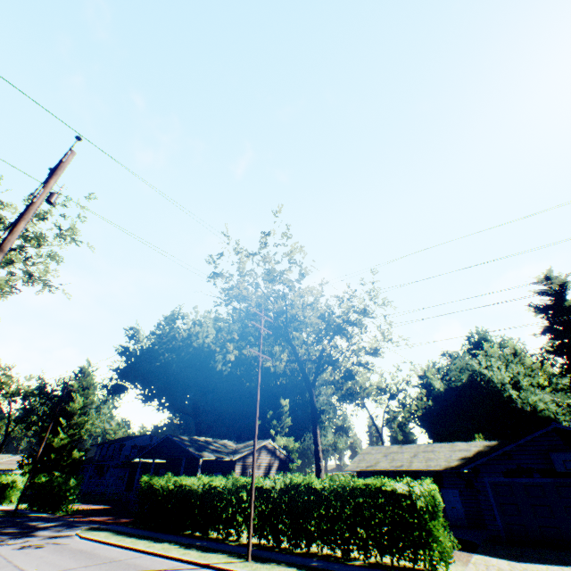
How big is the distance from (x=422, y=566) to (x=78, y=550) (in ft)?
51.2

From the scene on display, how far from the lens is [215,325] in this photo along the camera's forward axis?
72.7 m

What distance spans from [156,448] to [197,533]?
16.6m

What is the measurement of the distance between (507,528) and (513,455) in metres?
3.91

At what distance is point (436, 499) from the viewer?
12469mm

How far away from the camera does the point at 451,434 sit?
55.0 meters

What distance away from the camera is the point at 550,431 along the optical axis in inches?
674

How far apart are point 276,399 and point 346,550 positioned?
4584cm

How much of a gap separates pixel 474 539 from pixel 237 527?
13.8 meters

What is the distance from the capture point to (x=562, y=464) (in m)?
16.0

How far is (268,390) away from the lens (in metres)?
55.3

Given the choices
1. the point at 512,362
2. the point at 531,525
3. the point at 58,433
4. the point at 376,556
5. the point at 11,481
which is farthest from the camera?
the point at 512,362

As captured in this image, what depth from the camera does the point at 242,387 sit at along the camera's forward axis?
54188mm

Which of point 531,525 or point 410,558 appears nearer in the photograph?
point 410,558

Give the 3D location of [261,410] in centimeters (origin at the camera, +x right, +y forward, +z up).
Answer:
(-458, 5525, -2426)

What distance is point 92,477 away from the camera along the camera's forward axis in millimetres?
57375

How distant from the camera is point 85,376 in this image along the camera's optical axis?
4644 centimetres

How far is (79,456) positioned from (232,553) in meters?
40.1

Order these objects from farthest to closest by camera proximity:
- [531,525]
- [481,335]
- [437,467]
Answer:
[481,335] → [437,467] → [531,525]

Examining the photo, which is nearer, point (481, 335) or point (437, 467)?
point (437, 467)

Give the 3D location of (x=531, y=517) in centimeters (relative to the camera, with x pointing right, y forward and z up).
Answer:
(1382, 1605, -1306)

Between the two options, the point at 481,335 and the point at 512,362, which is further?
the point at 481,335

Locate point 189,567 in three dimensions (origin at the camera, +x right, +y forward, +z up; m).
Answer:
(-3.84, 11.42, -11.30)
